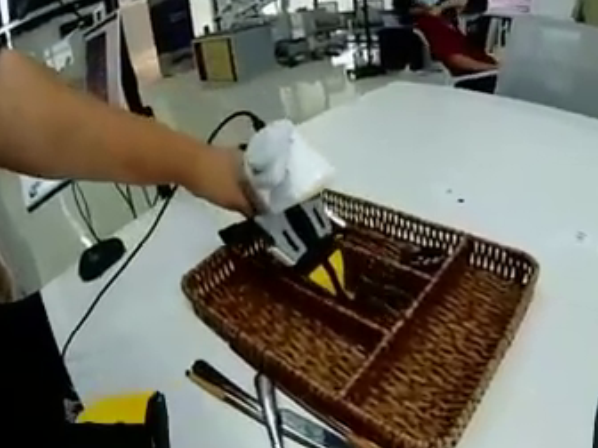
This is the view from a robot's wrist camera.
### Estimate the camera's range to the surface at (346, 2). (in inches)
It's roughly 228.6 inches from the lens.

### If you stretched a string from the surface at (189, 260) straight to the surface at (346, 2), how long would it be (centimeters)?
Somewhere around 662.8 centimeters.

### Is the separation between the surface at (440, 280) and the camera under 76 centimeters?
Yep.

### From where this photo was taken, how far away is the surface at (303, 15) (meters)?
Its depth is about 5.502 meters.

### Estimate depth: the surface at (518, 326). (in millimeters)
It's roughly 333 millimeters from the lens.

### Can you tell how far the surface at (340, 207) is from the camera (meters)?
Looks like 0.555 meters.

